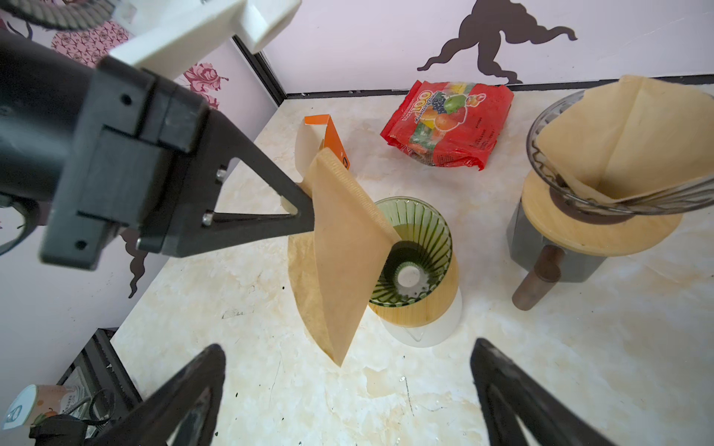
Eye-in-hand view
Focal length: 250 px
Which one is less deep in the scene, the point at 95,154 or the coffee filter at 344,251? The point at 95,154.
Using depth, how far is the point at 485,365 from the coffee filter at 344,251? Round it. 10 cm.
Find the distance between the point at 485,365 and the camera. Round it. 9 cm.
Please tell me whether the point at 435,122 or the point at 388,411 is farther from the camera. The point at 435,122.
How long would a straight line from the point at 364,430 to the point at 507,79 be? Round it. 57 cm.
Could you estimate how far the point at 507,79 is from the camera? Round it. 47 cm.
